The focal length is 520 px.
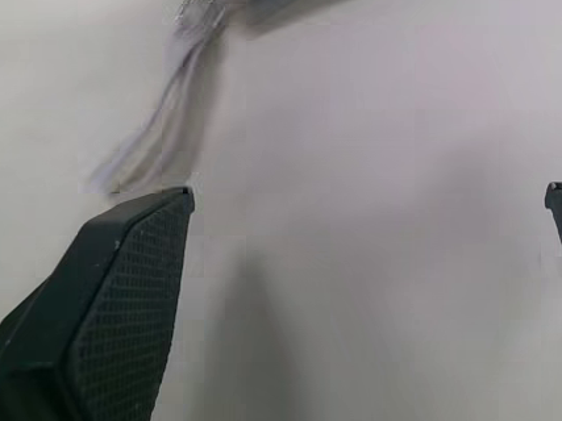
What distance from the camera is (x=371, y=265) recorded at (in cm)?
11.5

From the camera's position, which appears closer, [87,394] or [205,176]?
[87,394]

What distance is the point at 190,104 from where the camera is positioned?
130 mm

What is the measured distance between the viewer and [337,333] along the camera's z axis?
4.33 inches

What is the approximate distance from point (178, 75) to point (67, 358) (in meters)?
0.09

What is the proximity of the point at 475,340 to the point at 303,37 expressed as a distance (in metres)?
0.09

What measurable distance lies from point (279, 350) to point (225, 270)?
0.066ft

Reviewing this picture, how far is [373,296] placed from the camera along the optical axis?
112 millimetres

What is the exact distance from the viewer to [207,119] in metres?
0.13

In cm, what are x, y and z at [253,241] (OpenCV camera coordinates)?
(-0.6, 0.7, 11.7)

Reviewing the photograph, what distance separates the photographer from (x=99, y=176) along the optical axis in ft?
0.39

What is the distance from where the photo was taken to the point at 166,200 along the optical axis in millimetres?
90

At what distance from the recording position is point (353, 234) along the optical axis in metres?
0.12

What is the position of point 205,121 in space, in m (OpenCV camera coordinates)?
(-0.018, -0.022, 0.128)

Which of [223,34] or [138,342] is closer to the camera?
[138,342]

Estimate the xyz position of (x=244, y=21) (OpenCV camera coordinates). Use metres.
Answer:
(-0.010, -0.053, 0.144)

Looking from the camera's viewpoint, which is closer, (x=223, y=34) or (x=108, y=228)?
(x=108, y=228)

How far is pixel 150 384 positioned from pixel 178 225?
27 millimetres

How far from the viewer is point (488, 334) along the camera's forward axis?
0.10 meters

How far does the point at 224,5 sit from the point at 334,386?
0.10m
